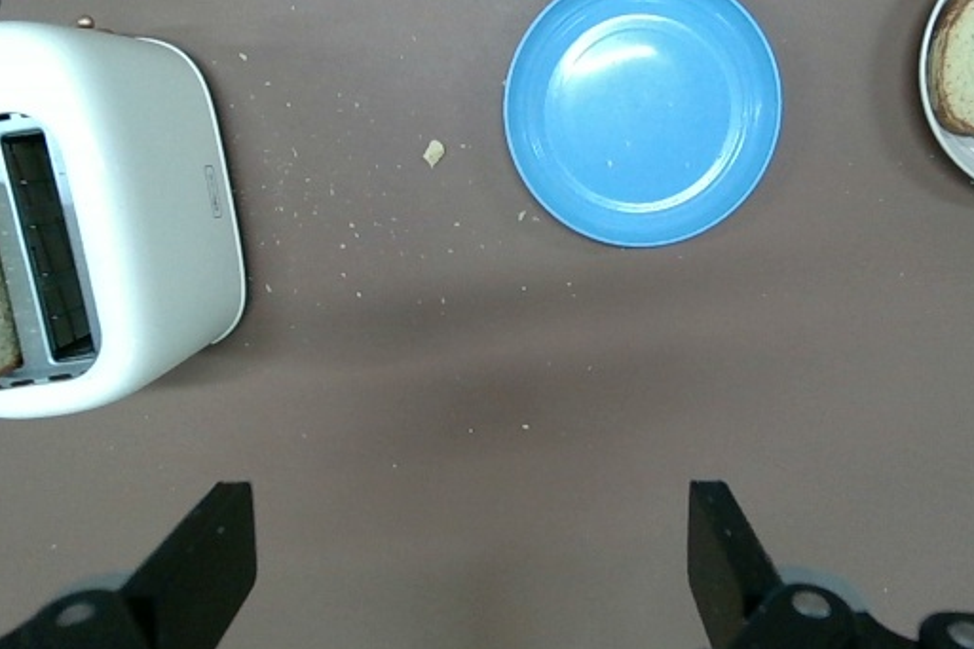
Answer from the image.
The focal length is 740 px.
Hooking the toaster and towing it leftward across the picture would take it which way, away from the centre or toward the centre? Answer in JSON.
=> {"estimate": "away from the centre"}
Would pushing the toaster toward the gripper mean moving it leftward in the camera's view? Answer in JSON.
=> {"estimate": "no"}
